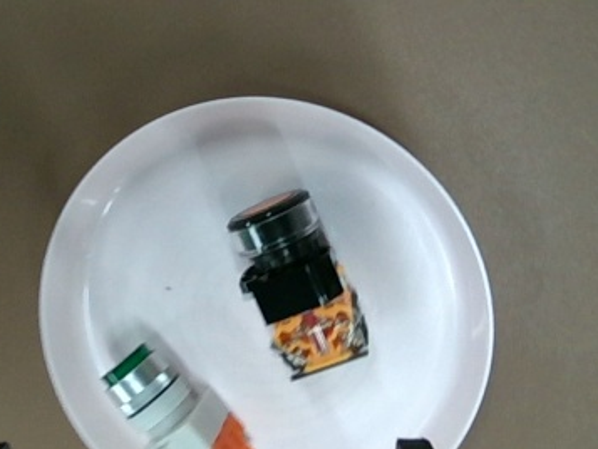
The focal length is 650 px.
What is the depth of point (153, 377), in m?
0.263
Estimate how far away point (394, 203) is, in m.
0.256
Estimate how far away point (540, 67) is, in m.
0.243
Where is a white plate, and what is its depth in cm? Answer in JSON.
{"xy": [144, 267], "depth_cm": 28.1}
